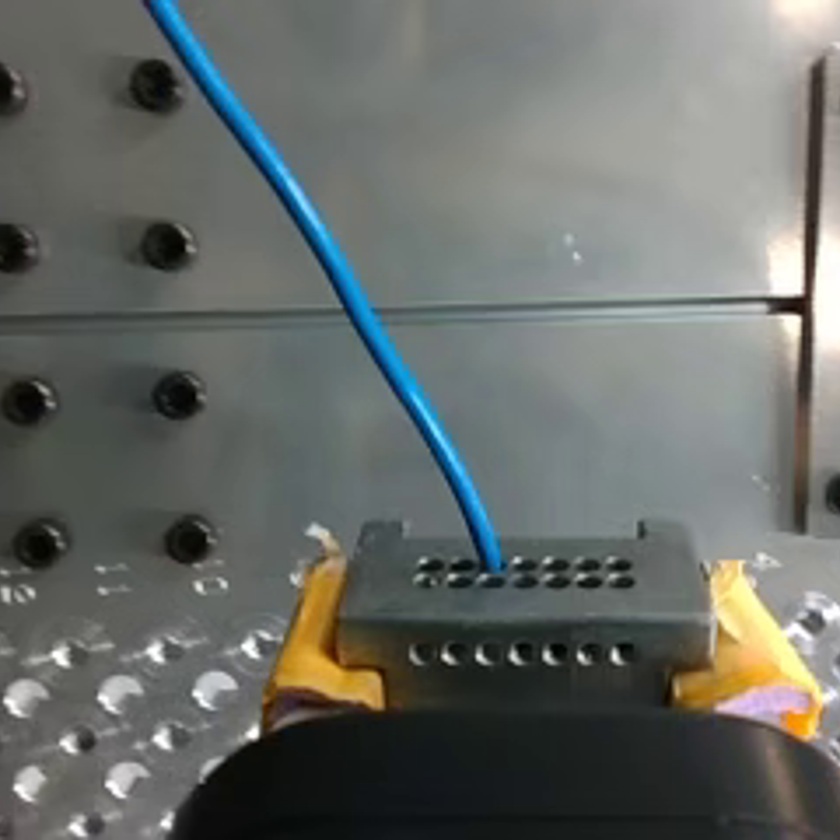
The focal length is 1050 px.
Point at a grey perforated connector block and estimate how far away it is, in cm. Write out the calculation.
Position in the image: (565, 631)
Edges: (341, 614), (708, 614)
Size in pixels = 708 - 341 = 367 px
Real size ~ 4.0 cm
Distance from the camera = focal length * real size / size in pixels = 1050 * 4.0 / 367 = 11.4 cm
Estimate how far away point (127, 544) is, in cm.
22.2
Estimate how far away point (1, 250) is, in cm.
20.9
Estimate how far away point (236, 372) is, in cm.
21.6
